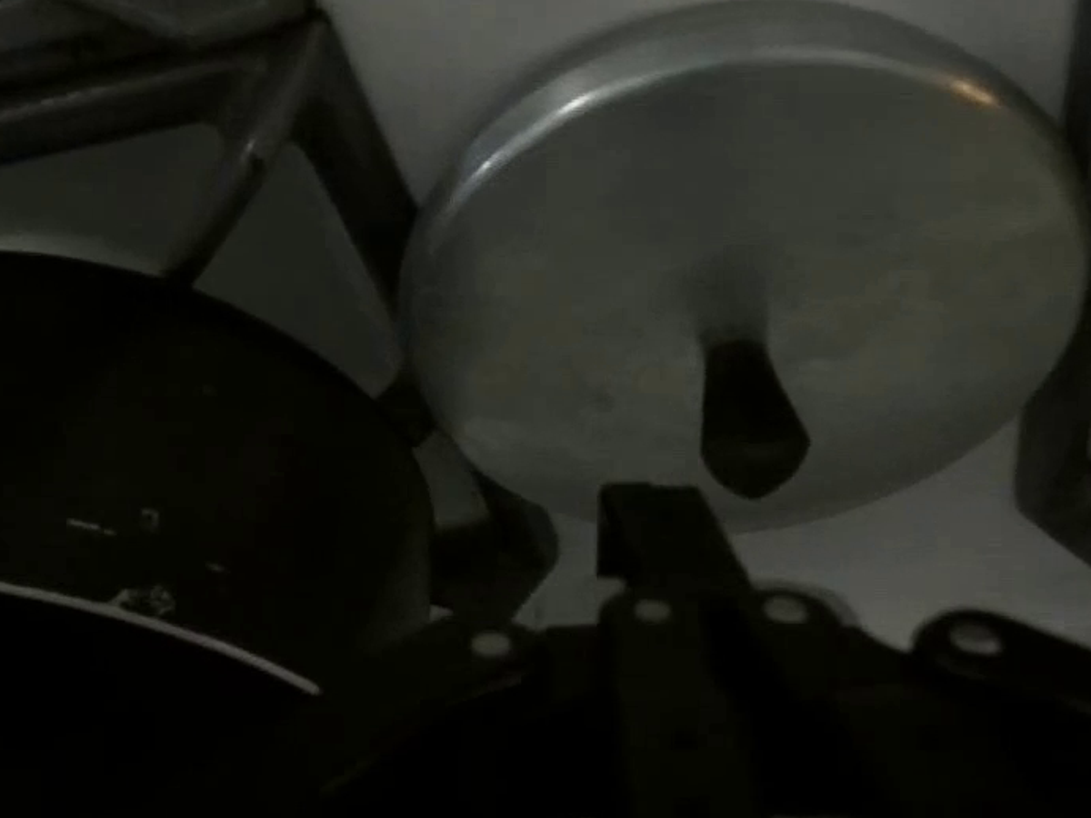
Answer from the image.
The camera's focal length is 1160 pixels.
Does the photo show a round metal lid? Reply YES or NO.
YES.
